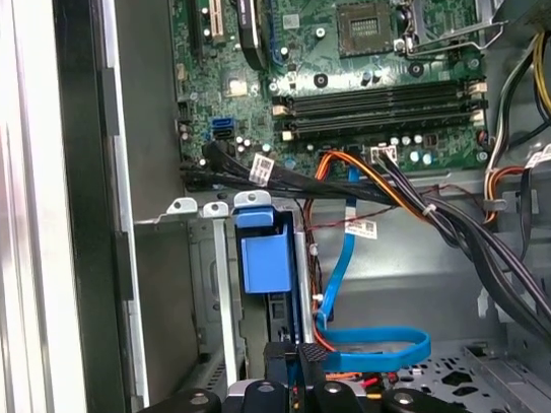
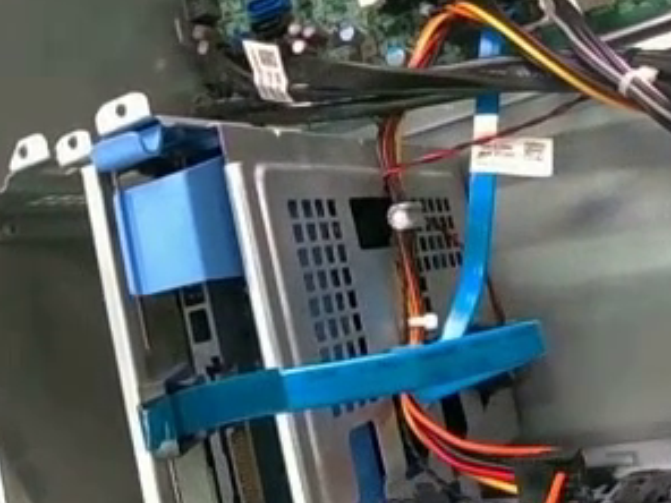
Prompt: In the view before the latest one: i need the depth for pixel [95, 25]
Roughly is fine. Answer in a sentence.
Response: It's roughly 18 cm from the lens.

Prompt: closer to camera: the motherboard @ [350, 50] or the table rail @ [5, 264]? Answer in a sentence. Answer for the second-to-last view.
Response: The motherboard is closer to the camera.

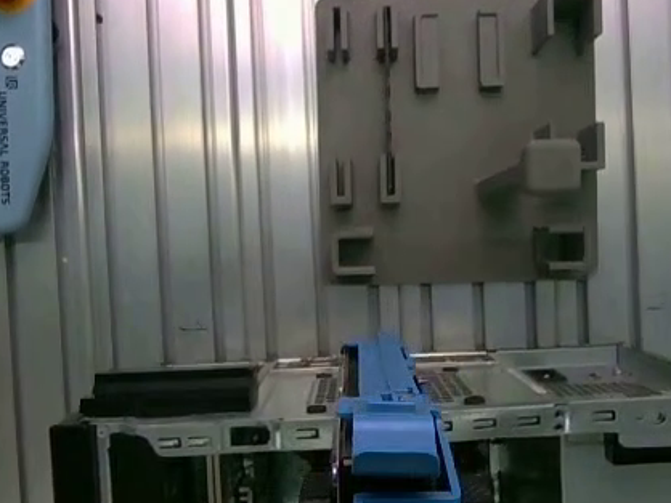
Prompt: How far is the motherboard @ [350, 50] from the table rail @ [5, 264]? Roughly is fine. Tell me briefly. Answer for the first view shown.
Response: Somewhere around 37 cm.

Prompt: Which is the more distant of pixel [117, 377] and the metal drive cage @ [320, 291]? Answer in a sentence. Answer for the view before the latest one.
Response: I'd go with pixel [117, 377].

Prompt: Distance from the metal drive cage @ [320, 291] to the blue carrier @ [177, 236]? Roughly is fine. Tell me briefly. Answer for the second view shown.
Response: Roughly 4 cm.

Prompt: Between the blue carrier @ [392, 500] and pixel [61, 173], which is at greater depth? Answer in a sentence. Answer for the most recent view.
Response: Pixel [61, 173] is the farther one.

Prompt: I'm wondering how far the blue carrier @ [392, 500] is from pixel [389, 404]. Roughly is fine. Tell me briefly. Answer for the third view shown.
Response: 2 cm or so.

